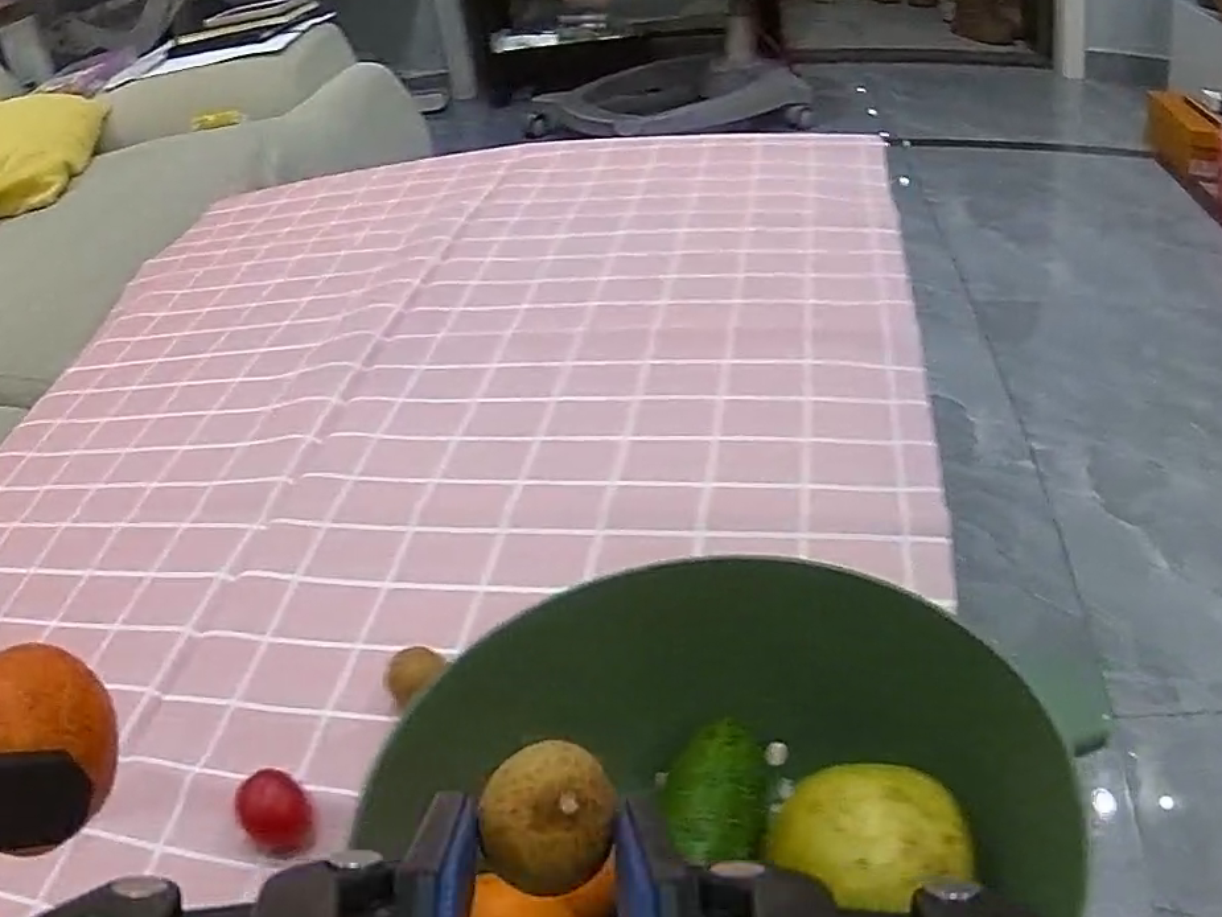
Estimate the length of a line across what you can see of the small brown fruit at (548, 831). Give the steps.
Actual size: about 2.3 cm
Endpoints: (548, 740), (548, 897)
Size in the image = 897 - 740 = 157 px
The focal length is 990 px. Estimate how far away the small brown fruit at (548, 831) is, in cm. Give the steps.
Distance from the camera = focal length * actual size / size in the image = 990 * 2.3 / 157 = 14.5 cm
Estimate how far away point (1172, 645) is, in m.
0.848
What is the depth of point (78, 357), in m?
0.741
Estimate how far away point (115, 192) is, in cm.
106.8
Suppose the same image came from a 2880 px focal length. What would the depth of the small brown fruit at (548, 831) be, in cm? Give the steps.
Distance from the camera = focal length * actual size / size in the image = 2880 * 2.3 / 157 = 42.2 cm
